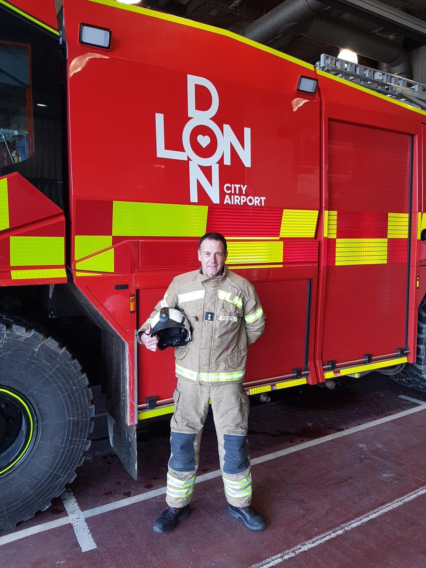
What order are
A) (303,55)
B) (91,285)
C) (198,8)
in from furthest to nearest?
(303,55)
(198,8)
(91,285)

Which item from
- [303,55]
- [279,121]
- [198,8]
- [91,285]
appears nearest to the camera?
[91,285]

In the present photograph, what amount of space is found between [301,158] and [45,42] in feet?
6.06

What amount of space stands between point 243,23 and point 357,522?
26.6 ft

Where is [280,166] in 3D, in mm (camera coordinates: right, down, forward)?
(486, -850, 3139)

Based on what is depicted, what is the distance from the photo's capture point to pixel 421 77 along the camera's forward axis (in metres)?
9.70

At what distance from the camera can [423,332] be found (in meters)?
4.25

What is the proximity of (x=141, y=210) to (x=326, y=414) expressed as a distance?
279 cm

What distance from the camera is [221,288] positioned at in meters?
2.47

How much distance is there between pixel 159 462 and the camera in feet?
10.7

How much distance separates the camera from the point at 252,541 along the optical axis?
2404 millimetres

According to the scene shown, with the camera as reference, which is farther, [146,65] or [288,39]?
[288,39]

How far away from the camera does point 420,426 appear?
3980mm

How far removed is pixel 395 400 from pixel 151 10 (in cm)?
422

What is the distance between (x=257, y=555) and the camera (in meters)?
2.30

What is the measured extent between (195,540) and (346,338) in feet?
6.69

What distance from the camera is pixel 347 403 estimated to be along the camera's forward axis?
178 inches

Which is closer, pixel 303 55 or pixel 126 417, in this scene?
pixel 126 417

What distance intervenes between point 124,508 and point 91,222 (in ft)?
5.77

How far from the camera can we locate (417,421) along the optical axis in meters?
4.09

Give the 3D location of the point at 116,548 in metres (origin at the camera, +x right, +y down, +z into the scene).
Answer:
(-0.52, 1.42, 2.34)

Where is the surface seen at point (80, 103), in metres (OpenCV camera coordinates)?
(-0.73, -0.99, 2.38)
